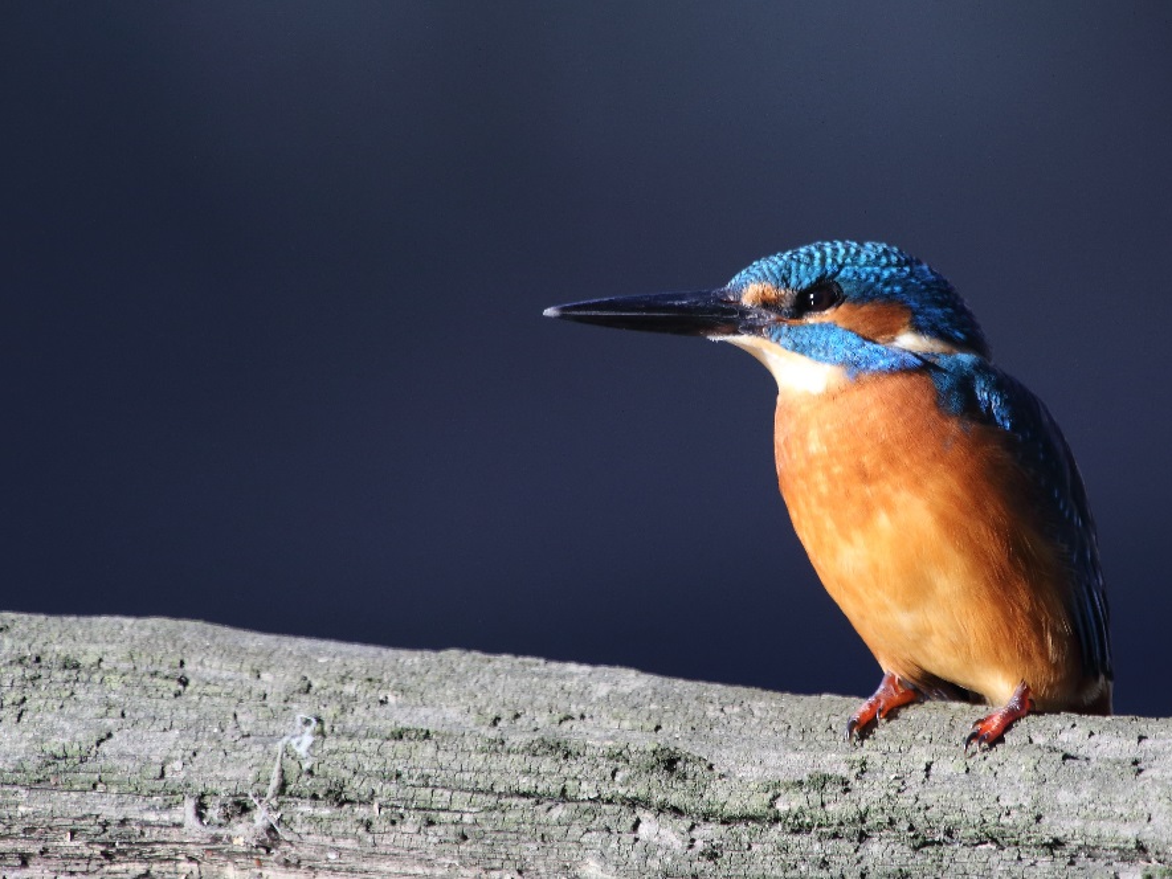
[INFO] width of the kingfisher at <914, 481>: 50 mm
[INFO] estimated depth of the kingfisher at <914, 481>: 353 mm
